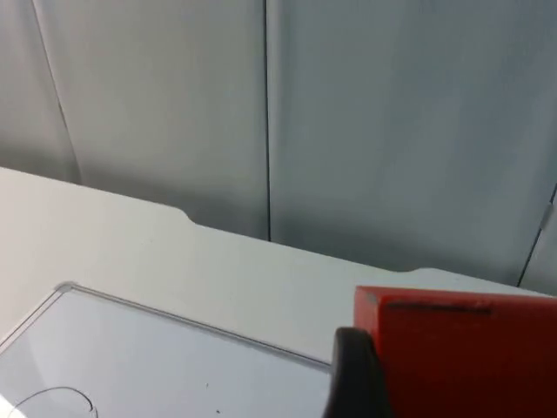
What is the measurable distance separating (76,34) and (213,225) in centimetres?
38.0

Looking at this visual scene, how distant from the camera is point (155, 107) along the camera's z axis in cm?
85.7

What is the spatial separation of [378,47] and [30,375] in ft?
1.866

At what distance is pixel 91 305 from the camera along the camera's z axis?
71.5cm

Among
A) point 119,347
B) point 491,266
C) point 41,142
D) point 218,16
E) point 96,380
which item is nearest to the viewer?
point 96,380

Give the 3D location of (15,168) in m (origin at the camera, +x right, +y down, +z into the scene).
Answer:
(-0.537, -0.114, 1.096)

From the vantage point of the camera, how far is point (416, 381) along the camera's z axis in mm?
102

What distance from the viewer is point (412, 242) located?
2.669 feet

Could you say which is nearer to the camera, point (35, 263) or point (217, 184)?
point (35, 263)

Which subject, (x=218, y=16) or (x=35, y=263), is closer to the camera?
(x=218, y=16)

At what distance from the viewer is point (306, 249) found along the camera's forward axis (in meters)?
0.906

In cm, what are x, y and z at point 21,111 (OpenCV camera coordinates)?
(-47.3, -20.8, 98.9)

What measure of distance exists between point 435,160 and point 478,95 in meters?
0.105

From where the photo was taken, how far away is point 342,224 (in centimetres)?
84.3

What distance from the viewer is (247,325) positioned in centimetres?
69.3

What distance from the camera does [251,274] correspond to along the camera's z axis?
77.2 cm

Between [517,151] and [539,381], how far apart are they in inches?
24.91

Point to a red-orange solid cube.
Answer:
(457, 348)
